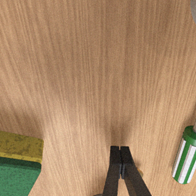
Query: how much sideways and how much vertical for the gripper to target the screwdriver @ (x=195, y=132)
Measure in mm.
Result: right 65 / up 17
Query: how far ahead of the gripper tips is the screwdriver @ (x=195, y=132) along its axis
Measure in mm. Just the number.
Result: 9
